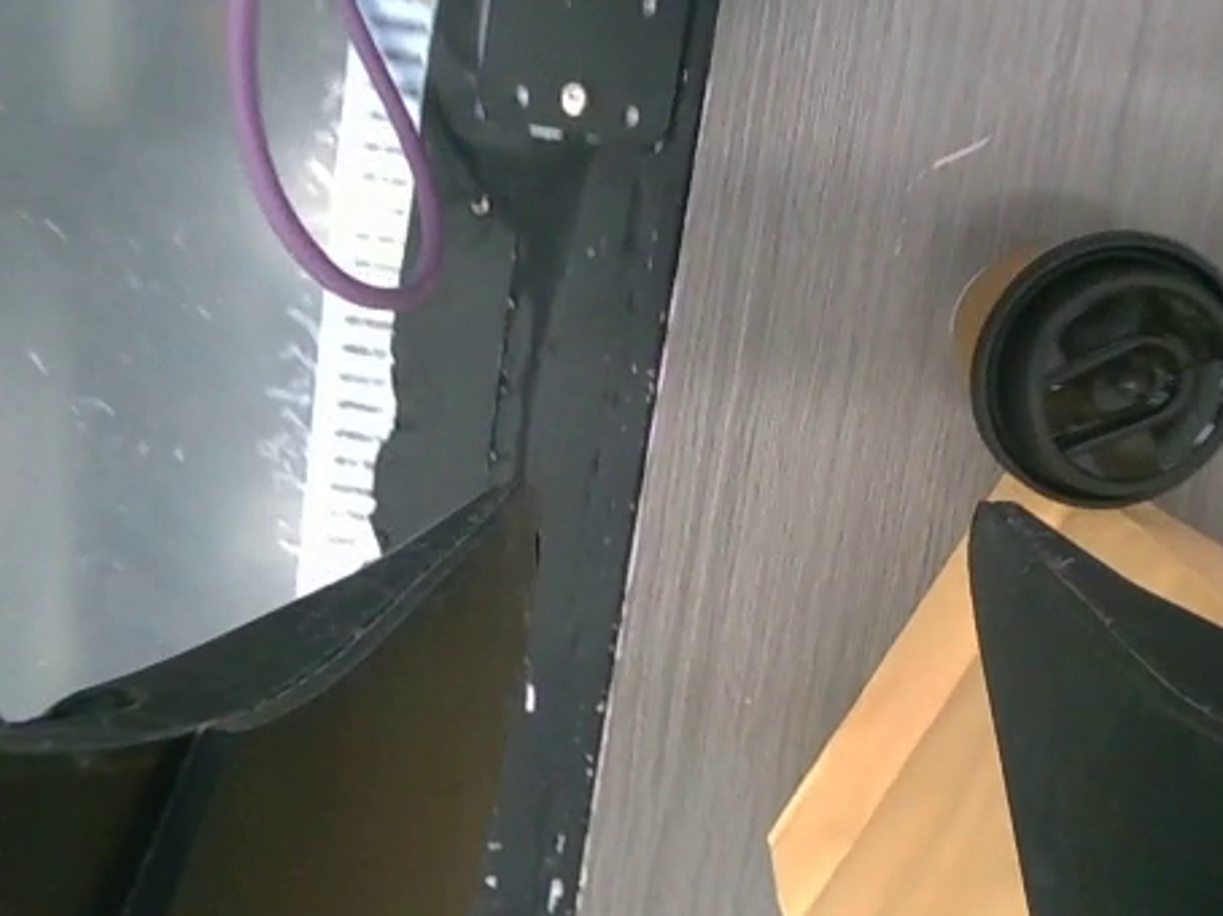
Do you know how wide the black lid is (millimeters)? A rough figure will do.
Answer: 81mm
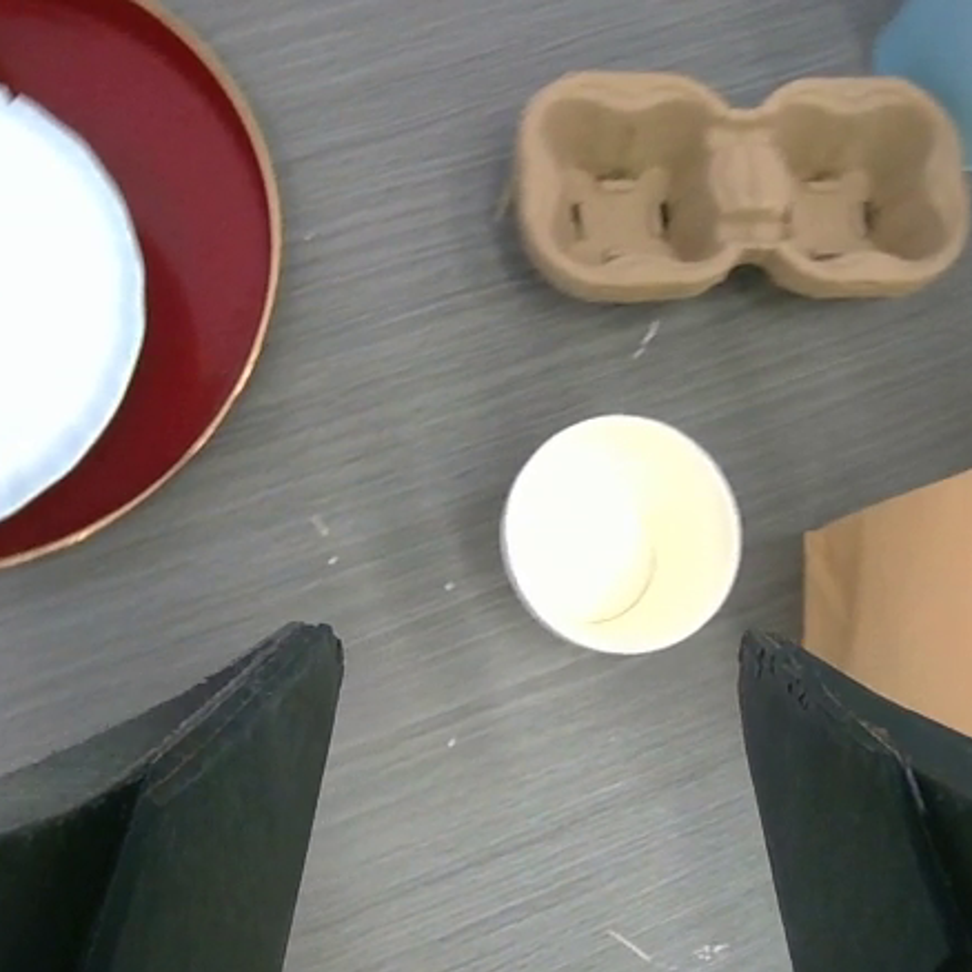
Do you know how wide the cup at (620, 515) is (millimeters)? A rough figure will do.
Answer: 89mm
